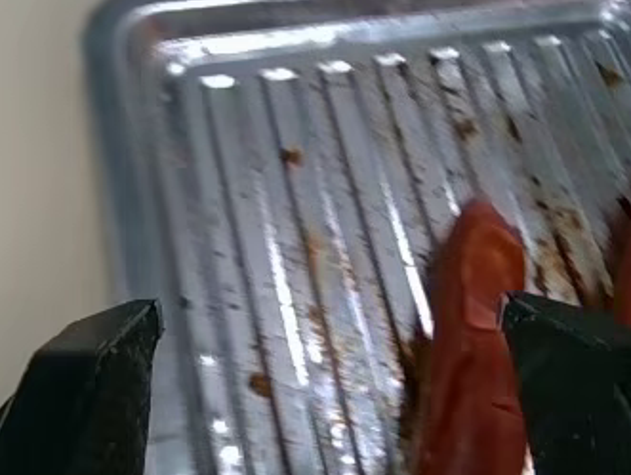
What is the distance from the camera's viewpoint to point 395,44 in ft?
0.581

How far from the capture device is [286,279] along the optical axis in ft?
0.483

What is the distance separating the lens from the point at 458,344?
0.447 feet

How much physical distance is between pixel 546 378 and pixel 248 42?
0.356 feet

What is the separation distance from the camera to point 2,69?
0.171 m

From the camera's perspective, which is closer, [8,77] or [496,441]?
[496,441]

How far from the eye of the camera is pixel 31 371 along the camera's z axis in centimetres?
7.3

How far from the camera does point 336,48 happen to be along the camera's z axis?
17.4cm

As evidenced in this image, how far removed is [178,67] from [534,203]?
83 mm

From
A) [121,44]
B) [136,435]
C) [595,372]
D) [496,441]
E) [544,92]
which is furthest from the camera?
[544,92]

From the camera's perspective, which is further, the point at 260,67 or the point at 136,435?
the point at 260,67

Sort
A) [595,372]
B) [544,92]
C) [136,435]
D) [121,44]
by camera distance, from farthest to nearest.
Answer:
[544,92] > [121,44] > [136,435] > [595,372]

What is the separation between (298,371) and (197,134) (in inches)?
2.16

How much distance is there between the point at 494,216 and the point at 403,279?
23mm

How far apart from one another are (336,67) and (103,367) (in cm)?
11.4

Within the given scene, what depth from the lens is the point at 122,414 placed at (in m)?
0.082

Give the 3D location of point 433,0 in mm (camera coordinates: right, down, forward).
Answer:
(27, -55, 179)

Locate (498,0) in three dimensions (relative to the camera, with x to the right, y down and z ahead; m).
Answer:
(0.044, -0.057, 0.185)

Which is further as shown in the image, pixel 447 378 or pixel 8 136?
pixel 8 136

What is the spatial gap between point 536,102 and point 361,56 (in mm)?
42

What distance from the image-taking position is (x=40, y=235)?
155mm

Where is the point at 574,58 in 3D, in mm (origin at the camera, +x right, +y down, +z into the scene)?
(62, -43, 184)

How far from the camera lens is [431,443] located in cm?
12.8
